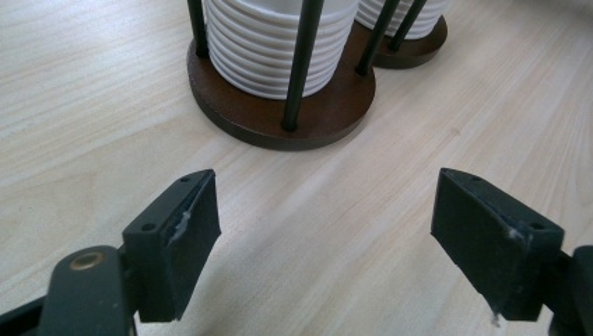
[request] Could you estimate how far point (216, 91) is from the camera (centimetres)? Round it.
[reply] Its depth is about 16 cm.
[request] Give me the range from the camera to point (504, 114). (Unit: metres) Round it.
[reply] That's 0.21 m.
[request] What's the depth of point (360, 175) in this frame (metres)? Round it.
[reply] 0.16 m.
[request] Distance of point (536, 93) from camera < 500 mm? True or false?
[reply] True
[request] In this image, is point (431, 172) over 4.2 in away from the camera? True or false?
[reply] True
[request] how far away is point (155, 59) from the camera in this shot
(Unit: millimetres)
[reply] It's roughly 171 mm from the lens.
